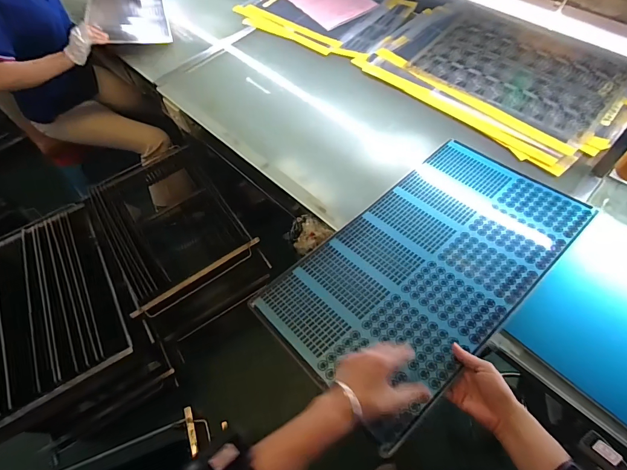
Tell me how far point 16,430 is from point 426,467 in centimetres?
130.6

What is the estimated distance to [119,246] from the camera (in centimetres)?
115.5

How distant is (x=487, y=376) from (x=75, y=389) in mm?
1130

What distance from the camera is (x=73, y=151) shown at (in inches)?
64.27

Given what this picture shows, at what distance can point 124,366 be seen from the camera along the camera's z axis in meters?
1.14

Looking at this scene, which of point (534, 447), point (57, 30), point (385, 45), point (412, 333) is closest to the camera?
point (534, 447)

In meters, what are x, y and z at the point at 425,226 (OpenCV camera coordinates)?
(0.236, -0.018, 0.743)

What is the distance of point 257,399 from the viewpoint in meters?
1.39

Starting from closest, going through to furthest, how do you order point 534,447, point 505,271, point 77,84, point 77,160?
point 534,447, point 505,271, point 77,84, point 77,160

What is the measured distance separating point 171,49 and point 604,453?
1546 mm

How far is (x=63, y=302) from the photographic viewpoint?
1041mm

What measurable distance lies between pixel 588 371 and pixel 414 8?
4.188 feet

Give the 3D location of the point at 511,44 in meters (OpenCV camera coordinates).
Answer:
(0.594, -0.569, 1.057)

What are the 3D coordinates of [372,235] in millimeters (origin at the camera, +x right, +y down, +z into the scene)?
(126, 2, 750)

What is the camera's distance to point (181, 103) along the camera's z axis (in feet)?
3.51

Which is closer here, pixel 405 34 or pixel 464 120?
pixel 464 120

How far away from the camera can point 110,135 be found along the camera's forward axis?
1.54 meters

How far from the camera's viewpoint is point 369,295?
2.161 feet

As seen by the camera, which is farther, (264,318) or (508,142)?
(508,142)

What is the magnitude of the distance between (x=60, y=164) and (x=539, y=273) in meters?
1.84

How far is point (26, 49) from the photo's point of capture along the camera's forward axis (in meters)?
1.19

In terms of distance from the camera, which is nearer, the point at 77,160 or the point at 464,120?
the point at 464,120

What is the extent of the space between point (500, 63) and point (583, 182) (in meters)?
0.44
